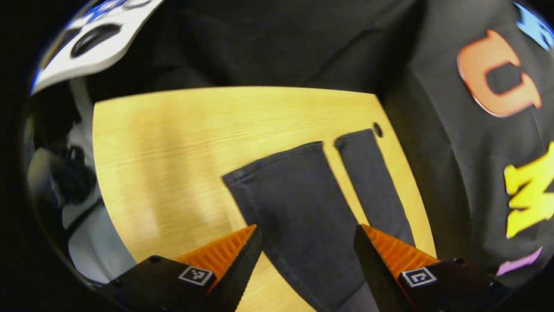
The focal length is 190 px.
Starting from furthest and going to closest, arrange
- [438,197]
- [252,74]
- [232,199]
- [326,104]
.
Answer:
[252,74] > [438,197] > [326,104] > [232,199]

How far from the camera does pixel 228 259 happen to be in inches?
3.67

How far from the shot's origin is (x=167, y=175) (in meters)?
0.19

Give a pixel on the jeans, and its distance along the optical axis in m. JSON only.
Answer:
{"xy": [304, 221], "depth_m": 0.261}

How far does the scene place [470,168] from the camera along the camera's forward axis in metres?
0.40

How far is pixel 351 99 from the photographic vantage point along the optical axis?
0.48 m

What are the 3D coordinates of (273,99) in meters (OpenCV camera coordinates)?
(-0.009, -0.109, 0.317)

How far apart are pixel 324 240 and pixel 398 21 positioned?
838 mm

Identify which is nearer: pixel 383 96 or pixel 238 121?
pixel 238 121

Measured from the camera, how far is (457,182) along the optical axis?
0.45 m

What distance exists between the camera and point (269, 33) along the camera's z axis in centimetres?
61.6

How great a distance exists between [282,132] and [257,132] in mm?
46

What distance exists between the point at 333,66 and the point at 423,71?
38.8 centimetres

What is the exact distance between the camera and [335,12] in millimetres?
489

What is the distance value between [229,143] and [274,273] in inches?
8.06

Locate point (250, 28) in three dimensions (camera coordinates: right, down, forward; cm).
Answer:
(-13.8, -57.0, 60.4)

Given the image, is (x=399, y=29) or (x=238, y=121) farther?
(x=399, y=29)

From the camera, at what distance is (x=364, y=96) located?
55.6 centimetres
